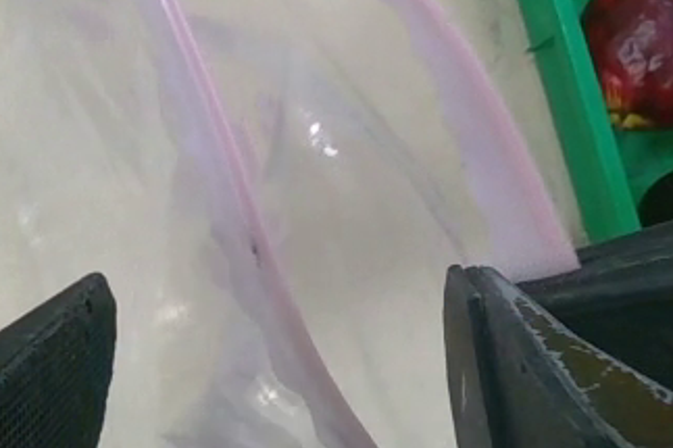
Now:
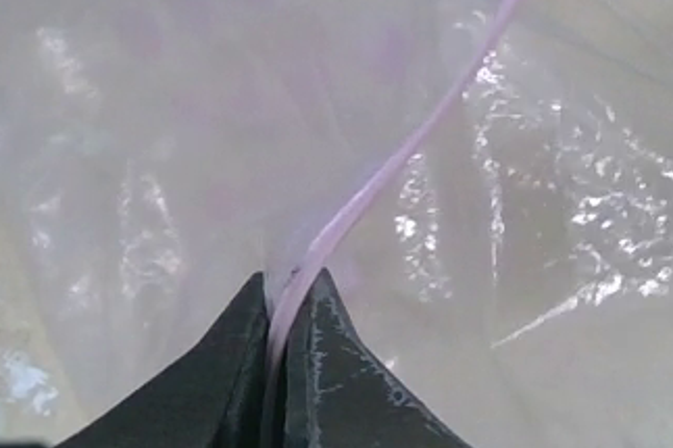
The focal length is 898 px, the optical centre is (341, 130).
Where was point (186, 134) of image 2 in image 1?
out of view
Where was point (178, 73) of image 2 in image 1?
out of view
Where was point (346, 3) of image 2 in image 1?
[43, 66]
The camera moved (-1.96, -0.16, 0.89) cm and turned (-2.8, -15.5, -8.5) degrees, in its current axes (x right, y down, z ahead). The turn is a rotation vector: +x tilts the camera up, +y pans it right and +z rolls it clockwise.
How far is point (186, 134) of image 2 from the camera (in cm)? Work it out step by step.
In image 1: out of view, so can't triangulate
Depth ≈ 45.1 cm
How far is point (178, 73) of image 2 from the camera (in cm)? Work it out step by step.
In image 1: out of view, so can't triangulate
Depth ≈ 45.6 cm
